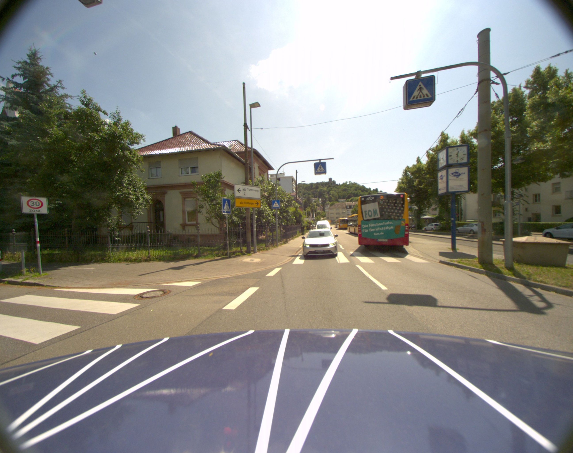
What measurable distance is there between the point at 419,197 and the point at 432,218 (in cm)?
3631

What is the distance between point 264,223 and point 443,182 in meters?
12.0

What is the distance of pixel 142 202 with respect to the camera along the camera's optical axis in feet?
38.1

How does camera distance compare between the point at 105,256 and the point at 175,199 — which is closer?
the point at 105,256

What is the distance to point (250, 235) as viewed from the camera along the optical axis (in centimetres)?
1963

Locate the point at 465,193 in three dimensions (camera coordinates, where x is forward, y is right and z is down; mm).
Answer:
(10223, 9029, -1771)

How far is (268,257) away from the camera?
1145 centimetres

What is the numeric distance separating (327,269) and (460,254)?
7.23 m

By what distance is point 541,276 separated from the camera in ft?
17.9

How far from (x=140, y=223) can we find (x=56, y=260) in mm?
6748

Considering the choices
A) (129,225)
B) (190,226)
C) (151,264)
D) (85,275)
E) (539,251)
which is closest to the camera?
(539,251)

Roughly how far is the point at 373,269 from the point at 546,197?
38.4 metres

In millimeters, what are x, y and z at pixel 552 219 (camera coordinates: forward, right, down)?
(26853, 35345, -1205)

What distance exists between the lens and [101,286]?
6587mm

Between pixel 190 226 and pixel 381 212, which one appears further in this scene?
pixel 190 226

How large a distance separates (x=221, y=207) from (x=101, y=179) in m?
6.23

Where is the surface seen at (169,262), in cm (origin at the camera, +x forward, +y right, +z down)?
(951, -561, 159)

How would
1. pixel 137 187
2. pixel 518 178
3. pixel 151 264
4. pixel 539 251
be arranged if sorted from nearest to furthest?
pixel 539 251 < pixel 151 264 < pixel 137 187 < pixel 518 178

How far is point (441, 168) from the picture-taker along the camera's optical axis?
36.6ft

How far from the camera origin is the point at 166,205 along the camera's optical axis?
1598 cm

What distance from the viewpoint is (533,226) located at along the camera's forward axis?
82.7ft

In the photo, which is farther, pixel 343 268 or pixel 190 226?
pixel 190 226

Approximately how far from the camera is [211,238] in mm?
15369
